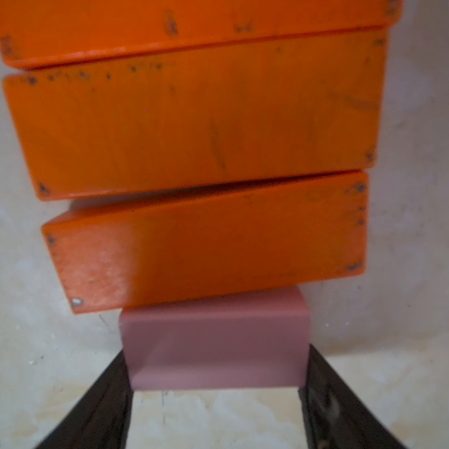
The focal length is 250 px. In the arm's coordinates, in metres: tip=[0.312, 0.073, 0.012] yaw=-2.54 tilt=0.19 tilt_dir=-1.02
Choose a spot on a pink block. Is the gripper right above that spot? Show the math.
Pink block: pixel (214, 326)
Going straight down, the gripper lands at: (209, 366)
Offset right in the image ~ 0.001 m
Offset up in the image ~ 0.026 m
Image right, in the arm's axes = (cos(yaw), sin(yaw)) = (cos(-2.54), sin(-2.54)) = (-0.824, -0.566)
Image up, in the arm's axes = (-sin(yaw), cos(yaw)) = (0.566, -0.824)
Move = offset right * image right + offset up * image up = 0.001 * (-0.824, -0.566) + 0.026 * (0.566, -0.824) = (0.014, -0.022) m
Target = tip + move = (0.312, 0.073) + (0.014, -0.022) = (0.326, 0.051) m
Distance to move = sqrt(0.014**2 + (-0.022)**2) = 0.026 m
Lined up (within 0.02 m)? 0.026 >= 0.02, so no
